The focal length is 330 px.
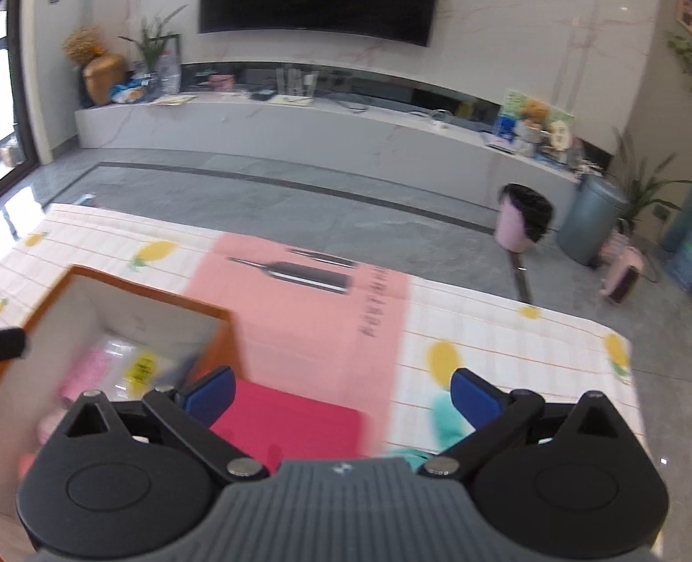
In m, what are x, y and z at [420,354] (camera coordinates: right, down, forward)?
(0.089, 0.086, 0.384)

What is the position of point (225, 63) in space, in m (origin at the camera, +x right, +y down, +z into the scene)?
(-0.663, -1.219, 1.495)

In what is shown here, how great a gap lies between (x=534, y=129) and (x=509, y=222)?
56.3 centimetres

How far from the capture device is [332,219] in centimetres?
127.6

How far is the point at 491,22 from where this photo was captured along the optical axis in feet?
3.613

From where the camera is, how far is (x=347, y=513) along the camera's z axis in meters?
0.043

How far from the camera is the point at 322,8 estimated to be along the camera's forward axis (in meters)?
1.161

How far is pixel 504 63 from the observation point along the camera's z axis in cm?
122.8

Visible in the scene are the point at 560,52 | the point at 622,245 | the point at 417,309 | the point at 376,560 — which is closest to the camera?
the point at 376,560

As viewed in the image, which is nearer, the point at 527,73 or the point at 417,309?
the point at 417,309

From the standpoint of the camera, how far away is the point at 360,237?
1215 mm

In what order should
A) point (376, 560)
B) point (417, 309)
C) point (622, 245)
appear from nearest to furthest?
point (376, 560) < point (417, 309) < point (622, 245)

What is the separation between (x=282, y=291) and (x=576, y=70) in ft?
5.788

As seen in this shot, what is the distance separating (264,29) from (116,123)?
108.4 cm

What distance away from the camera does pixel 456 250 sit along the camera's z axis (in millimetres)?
1233

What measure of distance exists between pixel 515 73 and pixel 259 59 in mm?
1303

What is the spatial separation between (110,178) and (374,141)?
1.385 metres

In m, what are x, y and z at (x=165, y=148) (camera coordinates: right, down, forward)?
(-1.035, -0.774, 1.627)

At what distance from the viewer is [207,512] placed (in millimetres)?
41

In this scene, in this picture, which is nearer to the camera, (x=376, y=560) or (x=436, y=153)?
(x=376, y=560)

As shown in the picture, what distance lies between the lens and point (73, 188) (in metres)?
1.337

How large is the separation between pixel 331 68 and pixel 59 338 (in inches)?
65.39
